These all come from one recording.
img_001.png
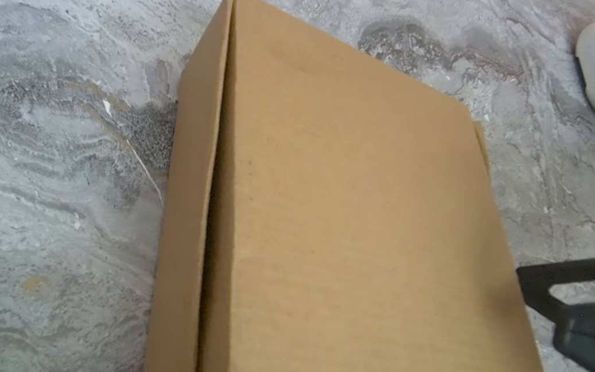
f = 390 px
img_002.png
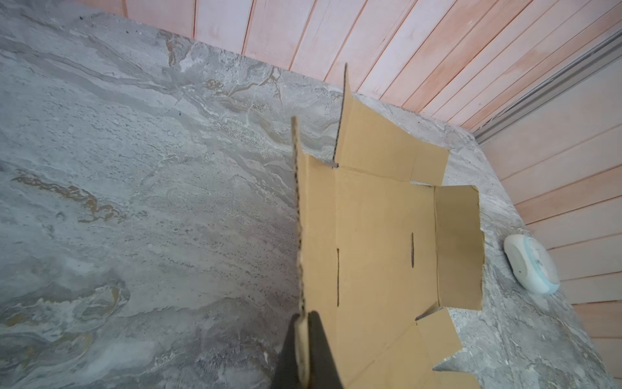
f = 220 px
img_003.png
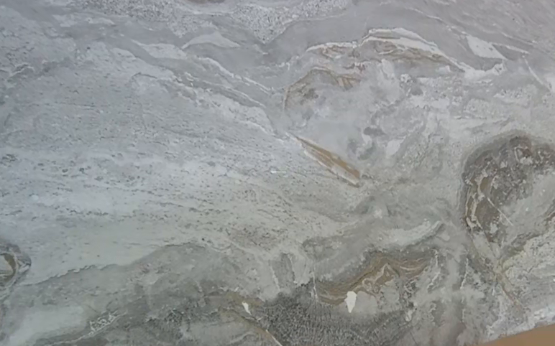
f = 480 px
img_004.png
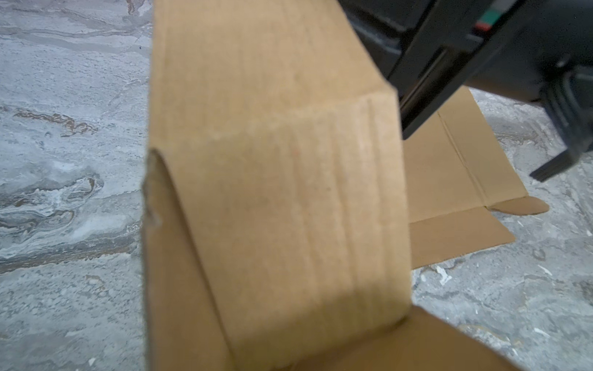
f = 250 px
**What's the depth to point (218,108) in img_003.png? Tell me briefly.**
Point (218,108) in img_003.png sits 35.0 cm from the camera.

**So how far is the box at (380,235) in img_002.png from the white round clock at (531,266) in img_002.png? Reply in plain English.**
Straight-line distance, the box at (380,235) in img_002.png to the white round clock at (531,266) in img_002.png: 39.1 cm.

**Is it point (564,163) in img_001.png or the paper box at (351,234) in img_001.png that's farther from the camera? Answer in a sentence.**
Of the pair point (564,163) in img_001.png and the paper box at (351,234) in img_001.png, the one farther out is point (564,163) in img_001.png.

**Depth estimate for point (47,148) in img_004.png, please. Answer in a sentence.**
Along the camera's viewing axis, point (47,148) in img_004.png is 21.9 cm out.

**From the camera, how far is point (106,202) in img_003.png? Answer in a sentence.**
Point (106,202) in img_003.png lies at roughly 30.6 cm from the camera.

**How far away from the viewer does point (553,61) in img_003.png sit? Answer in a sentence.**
Point (553,61) in img_003.png lies at roughly 42.5 cm from the camera.

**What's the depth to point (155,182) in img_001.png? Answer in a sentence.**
From where the picture was taken, point (155,182) in img_001.png is about 17.1 cm away.

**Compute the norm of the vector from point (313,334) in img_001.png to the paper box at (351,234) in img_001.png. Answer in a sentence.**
Between point (313,334) in img_001.png and the paper box at (351,234) in img_001.png, the distance is 4.1 cm.

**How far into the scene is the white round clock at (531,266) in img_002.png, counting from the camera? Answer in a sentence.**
The photo places the white round clock at (531,266) in img_002.png at a depth of 39.0 cm.

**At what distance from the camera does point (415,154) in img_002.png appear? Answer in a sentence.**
Point (415,154) in img_002.png has a depth from the camera of 24.0 cm.

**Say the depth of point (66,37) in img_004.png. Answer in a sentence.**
The estimated depth of point (66,37) in img_004.png from the camera is 28.7 cm.

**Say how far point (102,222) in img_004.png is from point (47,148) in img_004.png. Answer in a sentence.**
The distance separating point (102,222) in img_004.png and point (47,148) in img_004.png is roughly 8.9 cm.

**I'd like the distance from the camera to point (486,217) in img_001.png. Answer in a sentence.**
The photo places point (486,217) in img_001.png at a depth of 20.9 cm.

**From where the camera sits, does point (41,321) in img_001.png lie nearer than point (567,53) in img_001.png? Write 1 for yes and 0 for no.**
1

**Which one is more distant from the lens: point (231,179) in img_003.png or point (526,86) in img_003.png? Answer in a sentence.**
Of point (231,179) in img_003.png and point (526,86) in img_003.png, the one sitting further away is point (526,86) in img_003.png.

